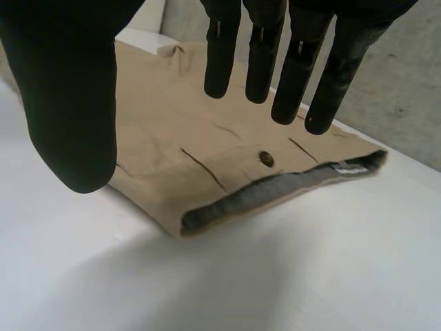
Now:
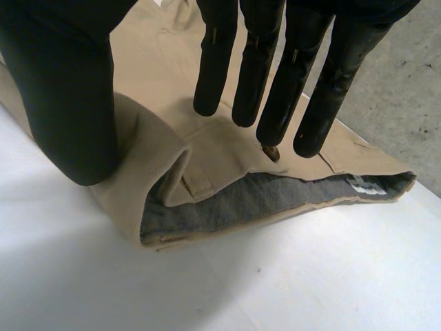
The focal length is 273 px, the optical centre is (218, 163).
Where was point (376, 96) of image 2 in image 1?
[353, 88]
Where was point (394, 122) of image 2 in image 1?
[373, 107]
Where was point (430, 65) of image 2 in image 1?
[391, 55]
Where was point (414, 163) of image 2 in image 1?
[397, 139]
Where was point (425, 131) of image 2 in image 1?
[400, 110]
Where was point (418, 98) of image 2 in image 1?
[388, 83]
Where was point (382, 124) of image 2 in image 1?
[363, 111]
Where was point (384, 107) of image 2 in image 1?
[361, 96]
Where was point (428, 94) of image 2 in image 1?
[395, 78]
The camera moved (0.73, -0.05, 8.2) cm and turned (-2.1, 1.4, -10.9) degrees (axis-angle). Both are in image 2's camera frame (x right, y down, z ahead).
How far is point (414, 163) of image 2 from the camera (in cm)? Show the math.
Same point in image 1: (397, 139)
Lens distortion: small
With the camera's turn undone = (397, 139) rotated by (2.1, -1.4, 10.9) degrees = (390, 163)
Parallax in x = 390 - 414 = -24 px
Pixels from centre = 390 - 218 = 172 px
Depth = (focal length × move right - pixels from centre × move ahead) / parallax = (273 × 0.73 - 172 × 8.2) / (-24) = (199.29 - 1410.4) / (-24) = -1211.11 / (-24) = 50.5 cm
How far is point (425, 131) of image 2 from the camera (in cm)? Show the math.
Same point in image 1: (400, 110)
Lens distortion: small
With the camera's turn undone = (400, 110) rotated by (2.1, -1.4, 10.9) degrees = (399, 135)
Parallax in x = 399 - 425 = -26 px
Pixels from centre = 399 - 218 = 181 px
Depth = (focal length × move right - pixels from centre × move ahead) / parallax = (273 × 0.73 - 181 × 8.2) / (-26) = (199.29 - 1484.2) / (-26) = -1284.91 / (-26) = 49.4 cm
